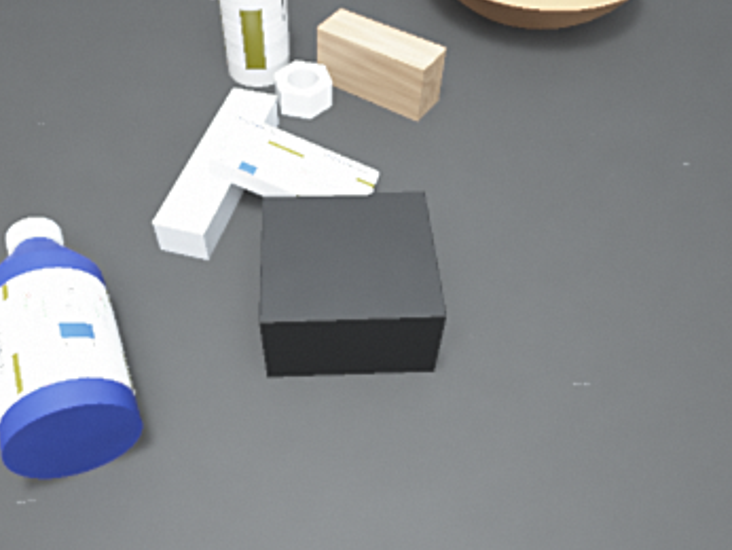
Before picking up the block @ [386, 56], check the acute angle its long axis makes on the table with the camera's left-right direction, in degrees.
33

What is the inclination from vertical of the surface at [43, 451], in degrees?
0

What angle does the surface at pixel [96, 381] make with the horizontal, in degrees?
38

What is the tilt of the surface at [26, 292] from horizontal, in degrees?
5

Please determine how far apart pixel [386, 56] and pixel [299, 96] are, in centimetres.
6.9

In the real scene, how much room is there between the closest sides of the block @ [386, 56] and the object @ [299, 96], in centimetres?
0.7

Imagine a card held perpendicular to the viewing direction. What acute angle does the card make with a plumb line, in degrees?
51

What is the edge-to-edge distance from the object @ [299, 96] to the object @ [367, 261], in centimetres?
13.5

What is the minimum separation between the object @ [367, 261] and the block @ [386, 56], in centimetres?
12.9

